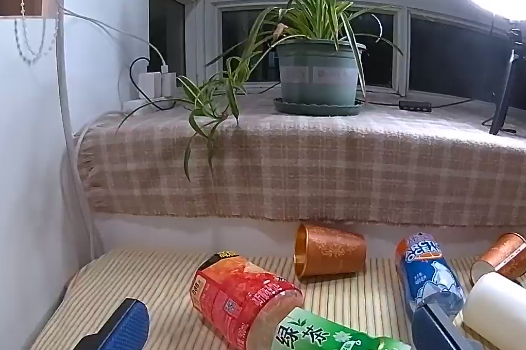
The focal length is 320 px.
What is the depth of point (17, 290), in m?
0.305
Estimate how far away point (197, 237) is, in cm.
46.4
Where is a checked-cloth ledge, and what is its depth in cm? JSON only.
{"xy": [328, 167], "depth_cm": 39.8}
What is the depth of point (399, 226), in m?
0.425
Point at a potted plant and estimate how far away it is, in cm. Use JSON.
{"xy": [318, 74], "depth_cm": 43.7}
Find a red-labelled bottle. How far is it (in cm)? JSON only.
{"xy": [243, 305], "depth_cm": 26.7}
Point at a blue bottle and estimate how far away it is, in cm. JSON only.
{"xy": [429, 280], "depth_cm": 30.9}
